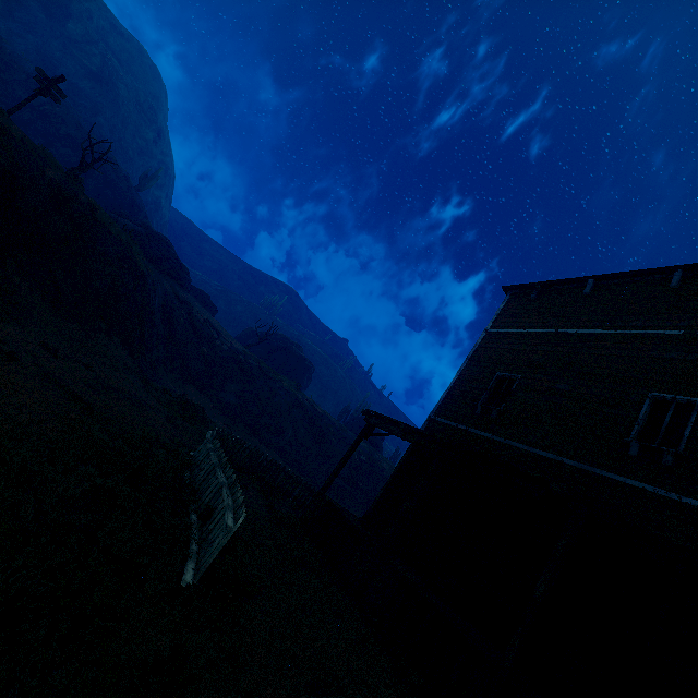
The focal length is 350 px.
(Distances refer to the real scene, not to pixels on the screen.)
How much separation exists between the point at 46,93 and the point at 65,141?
2036cm

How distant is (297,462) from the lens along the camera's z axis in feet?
82.2

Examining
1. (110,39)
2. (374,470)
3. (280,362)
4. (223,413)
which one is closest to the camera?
(223,413)

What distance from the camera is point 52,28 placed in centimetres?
4075

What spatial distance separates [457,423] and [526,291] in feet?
19.4

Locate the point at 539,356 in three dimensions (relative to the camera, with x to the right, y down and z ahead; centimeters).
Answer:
(581, 22, 1066)

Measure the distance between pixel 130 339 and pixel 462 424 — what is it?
14632mm

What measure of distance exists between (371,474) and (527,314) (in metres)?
20.4

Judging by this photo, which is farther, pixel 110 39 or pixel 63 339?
pixel 110 39

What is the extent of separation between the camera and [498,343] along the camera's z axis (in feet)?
40.1

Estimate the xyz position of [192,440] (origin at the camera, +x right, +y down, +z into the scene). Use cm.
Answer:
(-519, 302, 1158)

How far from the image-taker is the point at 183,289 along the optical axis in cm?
3102

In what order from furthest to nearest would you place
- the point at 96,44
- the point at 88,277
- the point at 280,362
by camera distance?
1. the point at 96,44
2. the point at 280,362
3. the point at 88,277

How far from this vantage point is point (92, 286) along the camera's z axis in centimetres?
1401

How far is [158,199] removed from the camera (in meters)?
59.3

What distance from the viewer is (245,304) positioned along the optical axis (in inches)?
2721

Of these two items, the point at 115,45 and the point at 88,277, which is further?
the point at 115,45

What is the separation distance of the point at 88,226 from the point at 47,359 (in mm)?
9256

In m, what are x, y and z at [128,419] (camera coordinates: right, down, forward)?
(-5.45, 1.74, 8.62)

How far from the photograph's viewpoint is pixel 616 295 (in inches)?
403

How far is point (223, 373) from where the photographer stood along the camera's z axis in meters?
26.4

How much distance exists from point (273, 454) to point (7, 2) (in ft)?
181

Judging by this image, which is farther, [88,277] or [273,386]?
[273,386]
